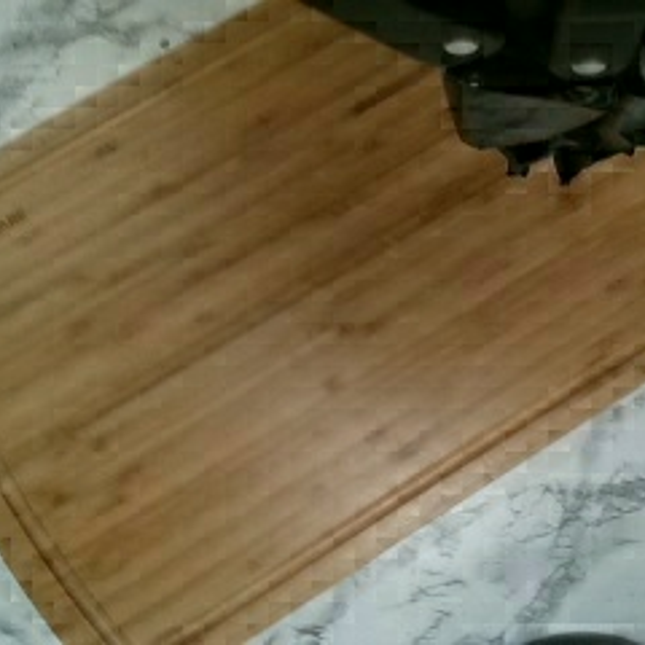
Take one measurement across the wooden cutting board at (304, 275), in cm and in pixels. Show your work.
Actual span ≈ 29.0 cm
Edge pixels: (175, 53), (442, 511)
Span in pixels = √((442 - 175)² + (511 - 53)²) = 530 px
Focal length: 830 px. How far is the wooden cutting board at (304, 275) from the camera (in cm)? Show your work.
Depth = focal length · actual span / span in pixels = 830 · 29.0 / 530 = 45.4 cm
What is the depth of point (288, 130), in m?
0.46
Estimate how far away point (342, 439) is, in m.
0.43
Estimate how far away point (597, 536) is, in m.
0.43
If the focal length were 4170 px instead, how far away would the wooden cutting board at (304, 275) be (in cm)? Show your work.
Depth = focal length · actual span / span in pixels = 4170 · 29.0 / 530 = 228.2 cm
